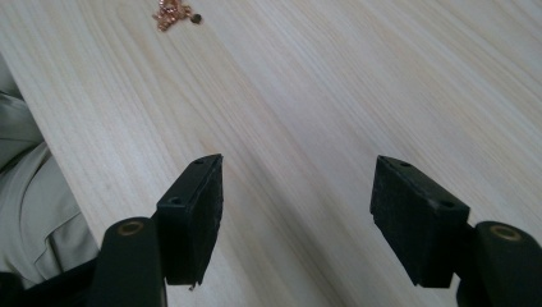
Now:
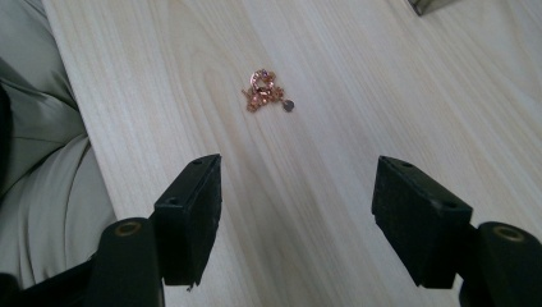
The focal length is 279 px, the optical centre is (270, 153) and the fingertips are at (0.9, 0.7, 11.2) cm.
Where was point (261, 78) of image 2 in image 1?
[168, 1]
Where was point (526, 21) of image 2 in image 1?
out of view
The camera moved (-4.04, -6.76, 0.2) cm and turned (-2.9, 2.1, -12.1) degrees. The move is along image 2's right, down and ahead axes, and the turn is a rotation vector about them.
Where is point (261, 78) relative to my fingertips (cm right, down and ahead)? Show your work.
Match in image 1: (168, 1)
Lens distortion: small
Without the rotation = (168, 1) rotated by (2.9, -2.1, 12.1) degrees = (190, -40)
Disparity in y = -40 - 78 = -118 px
Pixels from centre = -40 - 153 = -193 px
Depth = (focal length × move down - pixels from centre × move ahead) / disparity = (279 × (-6.76) - (-193) × 0.2) / (-118) = (-1886.04 - (-38.6)) / (-118) = -1847.44 / (-118) = 15.7 cm
Right of the camera = (x - centre x) × depth / focal length = (261 - 270) × 15.7 / 279 = -0.5 cm
Down from the camera = (y - centre y) × depth / focal length = (78 - 153) × 15.7 / 279 = -4.2 cm
From the fingertips = (right, down, depth) - fingertips = (-0.5, -4.2, 15.7) - (0.9, 0.7, 11.2) = (-1.4, -4.9, 4.5) cm
Between the fingers? no
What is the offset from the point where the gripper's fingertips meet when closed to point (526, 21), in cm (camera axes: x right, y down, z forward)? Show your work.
Match in image 1: out of view, so can't triangulate
Depth by eye ≈ 17.0 cm
Right of the camera = (x - centre x) × depth / focal length = (526 - 270) × 17.0 / 279 = 15.6 cm
Down from the camera = (y - centre y) × depth / focal length = (21 - 153) × 17.0 / 279 = -8.0 cm
From the fingertips = (right, down, depth) - fingertips = (15.6, -8.0, 17.0) - (0.9, 0.7, 11.2) = (14.7, -8.7, 5.8) cm
Between the fingers? no
